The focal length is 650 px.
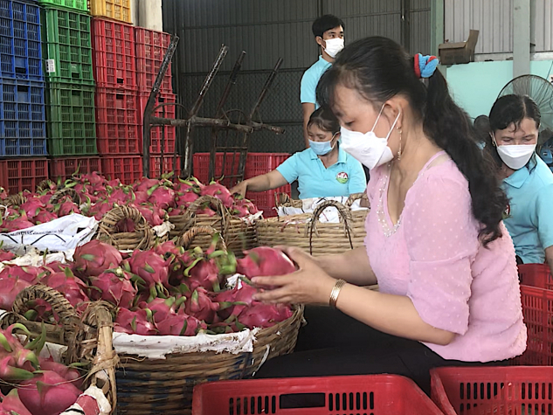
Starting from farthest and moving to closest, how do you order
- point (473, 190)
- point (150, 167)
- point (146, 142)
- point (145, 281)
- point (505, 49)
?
point (505, 49), point (150, 167), point (146, 142), point (145, 281), point (473, 190)

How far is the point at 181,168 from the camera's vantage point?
7833 millimetres

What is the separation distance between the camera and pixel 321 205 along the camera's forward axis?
243cm

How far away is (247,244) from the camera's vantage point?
9.25 ft

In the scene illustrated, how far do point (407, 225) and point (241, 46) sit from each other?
325 inches

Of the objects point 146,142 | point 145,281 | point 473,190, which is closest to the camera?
point 473,190

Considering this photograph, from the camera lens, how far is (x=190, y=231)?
193cm

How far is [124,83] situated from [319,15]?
14.7 ft

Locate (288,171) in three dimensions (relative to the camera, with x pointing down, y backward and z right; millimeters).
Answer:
(-191, -3475, 65)

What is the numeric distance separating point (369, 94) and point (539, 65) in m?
7.43

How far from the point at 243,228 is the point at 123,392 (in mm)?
1512

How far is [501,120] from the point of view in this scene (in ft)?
7.79

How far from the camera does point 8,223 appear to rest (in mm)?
2382

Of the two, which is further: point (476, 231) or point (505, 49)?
point (505, 49)

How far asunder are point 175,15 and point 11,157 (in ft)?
19.2

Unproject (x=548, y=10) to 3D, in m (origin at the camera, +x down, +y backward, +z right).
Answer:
(-2.49, -8.23, 3.43)

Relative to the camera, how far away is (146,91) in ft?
17.4

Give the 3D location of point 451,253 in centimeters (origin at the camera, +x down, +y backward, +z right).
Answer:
(9, -132, 35)

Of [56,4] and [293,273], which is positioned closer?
[293,273]

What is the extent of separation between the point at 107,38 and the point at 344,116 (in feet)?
12.8

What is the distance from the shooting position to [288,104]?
902cm

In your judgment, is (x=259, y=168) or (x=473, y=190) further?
(x=259, y=168)

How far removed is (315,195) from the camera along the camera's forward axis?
11.3 ft
